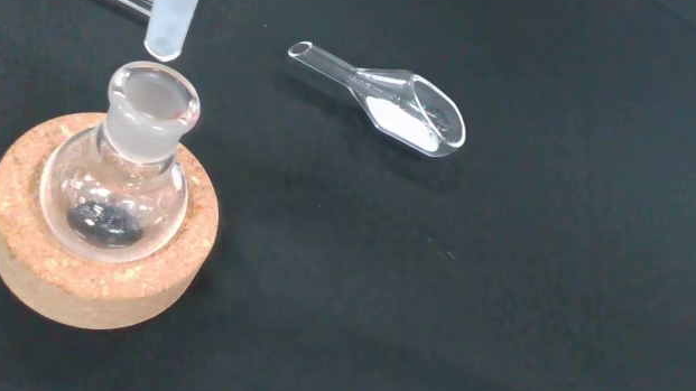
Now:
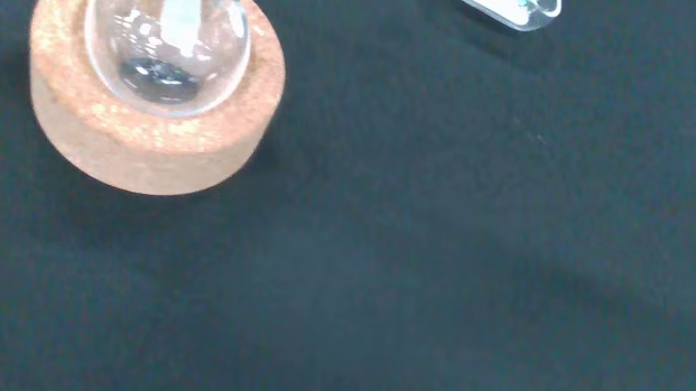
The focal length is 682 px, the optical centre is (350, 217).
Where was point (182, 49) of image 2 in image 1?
[128, 209]
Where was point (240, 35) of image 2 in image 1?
[179, 189]
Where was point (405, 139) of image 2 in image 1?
[329, 261]
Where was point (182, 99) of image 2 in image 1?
[127, 245]
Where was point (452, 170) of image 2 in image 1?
[371, 288]
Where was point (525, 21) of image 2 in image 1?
[435, 149]
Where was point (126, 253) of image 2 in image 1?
[72, 385]
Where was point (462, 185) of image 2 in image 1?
[379, 301]
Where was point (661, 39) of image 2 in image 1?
[557, 157]
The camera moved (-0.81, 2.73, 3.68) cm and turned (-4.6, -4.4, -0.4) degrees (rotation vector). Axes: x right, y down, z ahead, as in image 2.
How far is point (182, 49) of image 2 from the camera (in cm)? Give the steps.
Match in image 1: (128, 209)
Lens distortion: small
Corrected for the turn = (128, 209) rotated by (4.6, 4.4, 0.4) degrees = (184, 153)
Parallax in y = 153 - 49 = 104 px
Pixels from centre = 153 - 217 = -64 px
Depth = (focal length · move down - pixels from centre · move ahead) / parallax = (682 · 2.73 - (-64) · 3.68) / 104 = (1861.86 - (-235.52)) / 104 = 2097.38 / 104 = 20.2 cm
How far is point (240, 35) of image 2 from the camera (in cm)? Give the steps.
Match in image 1: (179, 189)
Lens distortion: small
Corrected for the turn = (179, 189) rotated by (4.6, 4.4, 0.4) degrees = (233, 134)
Parallax in y = 134 - 35 = 99 px
Pixels from centre = 134 - 217 = -83 px
Depth = (focal length · move down - pixels from centre · move ahead) / parallax = (682 · 2.73 - (-83) · 3.68) / 99 = (1861.86 - (-305.44)) / 99 = 2167.3 / 99 = 21.9 cm
